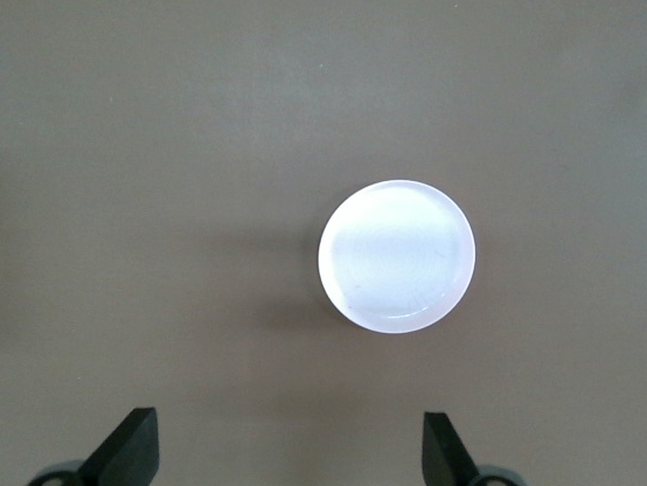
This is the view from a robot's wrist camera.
The plate near (397, 243) lies ahead of the gripper tips, along the gripper axis, by 382 millimetres.
I need to move sideways to line up with the plate near (397, 243), and the move is 102 millimetres to the right.
Aiming the end effector at the plate near (397, 243) requires, in the camera image, a move up.
